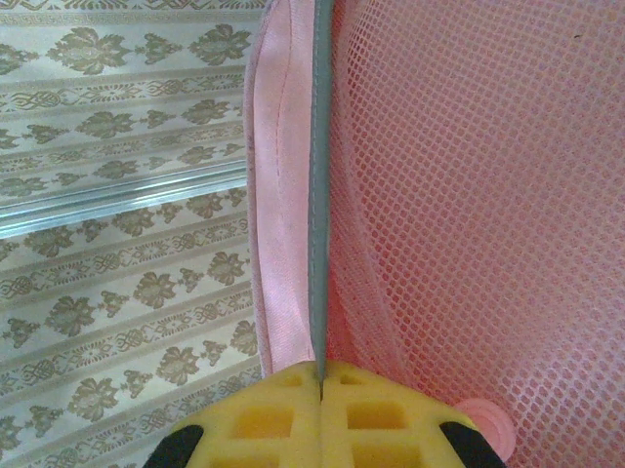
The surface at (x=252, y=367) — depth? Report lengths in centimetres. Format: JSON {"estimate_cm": 72.0}
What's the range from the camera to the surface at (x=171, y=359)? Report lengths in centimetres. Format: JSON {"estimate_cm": 67.1}
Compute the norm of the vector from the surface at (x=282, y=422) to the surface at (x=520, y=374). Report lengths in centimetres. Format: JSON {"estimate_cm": 6.4}
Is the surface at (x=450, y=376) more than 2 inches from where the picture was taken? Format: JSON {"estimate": true}
